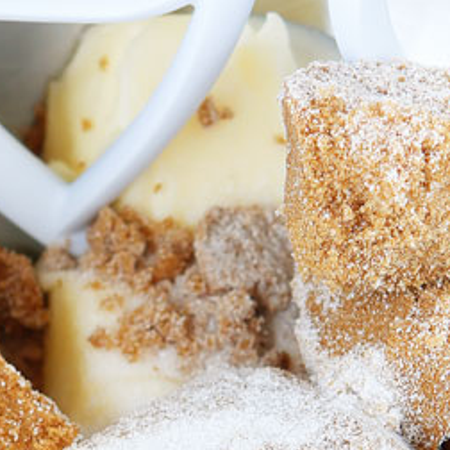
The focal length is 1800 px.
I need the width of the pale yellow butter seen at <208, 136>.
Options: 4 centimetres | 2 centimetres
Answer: 4 centimetres
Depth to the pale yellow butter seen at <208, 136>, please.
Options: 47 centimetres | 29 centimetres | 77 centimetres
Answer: 29 centimetres
